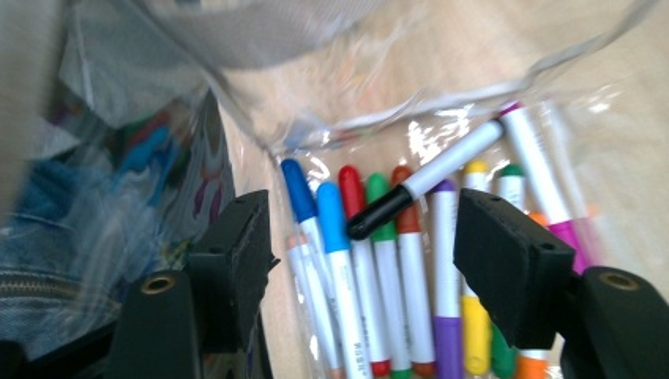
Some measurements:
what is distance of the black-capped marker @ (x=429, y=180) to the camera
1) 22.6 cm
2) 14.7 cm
1
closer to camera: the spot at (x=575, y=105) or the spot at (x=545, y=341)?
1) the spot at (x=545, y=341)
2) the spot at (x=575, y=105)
1
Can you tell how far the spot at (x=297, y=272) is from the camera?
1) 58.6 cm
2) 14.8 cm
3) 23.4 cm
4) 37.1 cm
3
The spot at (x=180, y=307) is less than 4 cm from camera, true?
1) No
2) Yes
1
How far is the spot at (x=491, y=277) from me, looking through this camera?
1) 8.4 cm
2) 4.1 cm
1
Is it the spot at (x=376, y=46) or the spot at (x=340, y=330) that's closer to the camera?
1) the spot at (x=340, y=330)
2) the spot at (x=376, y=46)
1
